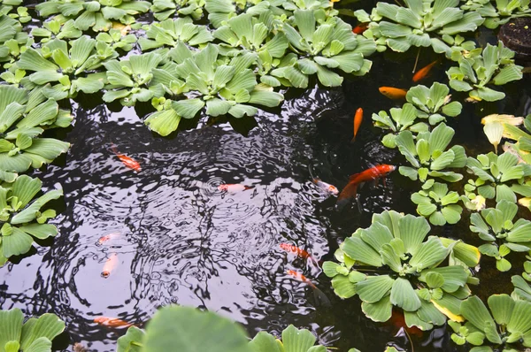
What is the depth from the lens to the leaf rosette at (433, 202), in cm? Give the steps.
Opposite edges: (411, 200), (460, 200)
Real size across the view ~ 21.3 cm
Size in pixels = 460 - 411 = 49 px
Focal length ~ 480 px
Distance from the camera = focal length * real size / size in pixels = 480 * 21.3 / 49 = 208.7 cm
